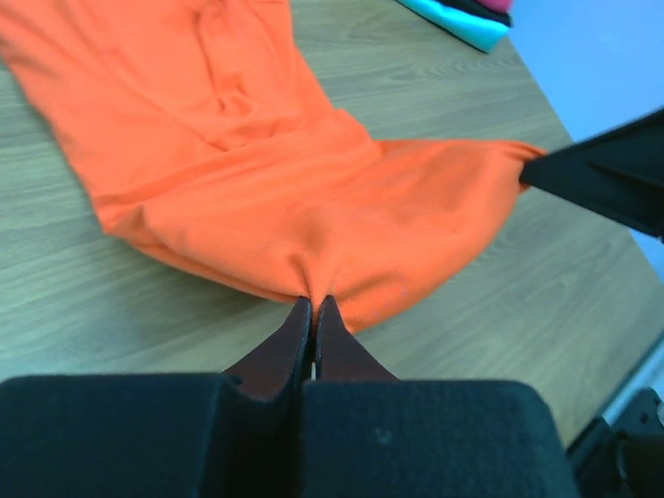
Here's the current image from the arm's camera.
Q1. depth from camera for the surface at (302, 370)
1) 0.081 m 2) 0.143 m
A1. 1

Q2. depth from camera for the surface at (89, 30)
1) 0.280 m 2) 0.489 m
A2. 1

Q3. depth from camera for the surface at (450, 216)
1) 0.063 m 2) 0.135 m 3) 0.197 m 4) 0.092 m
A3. 3

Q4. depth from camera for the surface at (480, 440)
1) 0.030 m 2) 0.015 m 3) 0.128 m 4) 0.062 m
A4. 1

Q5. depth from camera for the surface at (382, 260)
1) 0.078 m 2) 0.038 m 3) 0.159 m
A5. 3

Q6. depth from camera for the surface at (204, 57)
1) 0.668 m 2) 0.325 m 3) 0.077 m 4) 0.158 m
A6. 2

